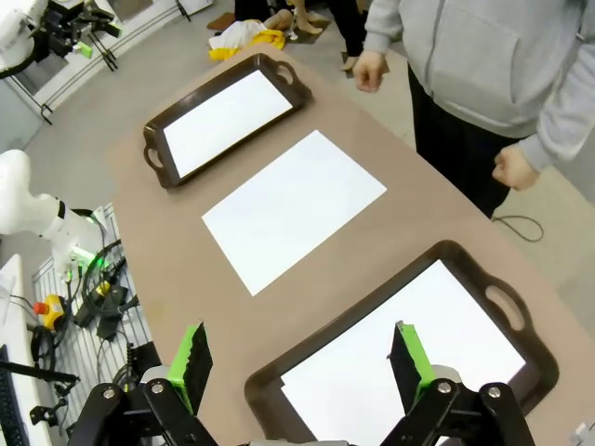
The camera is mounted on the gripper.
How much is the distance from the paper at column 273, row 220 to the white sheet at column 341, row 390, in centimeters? 31.4 cm
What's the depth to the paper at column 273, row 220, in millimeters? 601 mm
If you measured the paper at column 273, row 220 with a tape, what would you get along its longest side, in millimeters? 292 mm
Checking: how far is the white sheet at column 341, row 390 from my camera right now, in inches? 17.3 in
